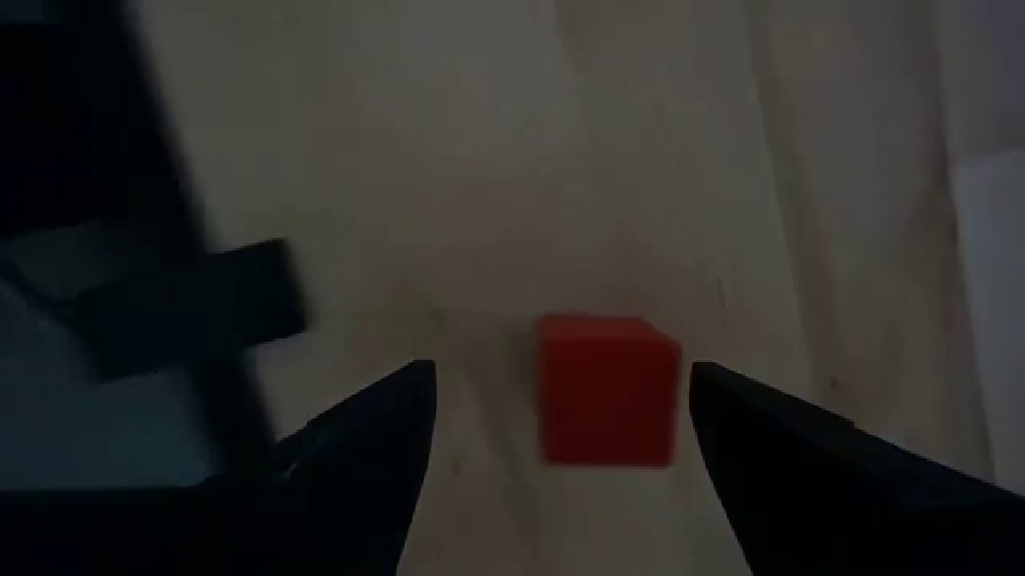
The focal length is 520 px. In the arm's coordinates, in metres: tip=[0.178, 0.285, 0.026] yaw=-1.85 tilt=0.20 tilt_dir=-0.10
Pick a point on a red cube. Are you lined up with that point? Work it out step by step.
Red cube: at (604, 389)
Spot straight below the gripper: (564, 362)
Gap right in the picture ≈ 0.009 m
Gap up in the picture ≈ -0.006 m
Picture right, in the arm's axes = (cos(yaw), sin(yaw)) = (cos(-1.85), sin(-1.85)) = (-0.276, -0.961)
Picture up, in the arm's axes = (-sin(yaw), cos(yaw)) = (0.961, -0.276)
Move = gap right * picture right + gap up * picture up = 0.009 * (-0.276, -0.961) + (-0.006) * (0.961, -0.276) = (-0.008, -0.007) m
New position = tip + move = (0.178, 0.285) + (-0.008, -0.007) = (0.170, 0.278) m
Length of the move = sqrt((-0.008)^2 + (-0.007)^2) = 0.011 m
Lined up (within 0.02 m)? 0.011 < 0.02, so yes
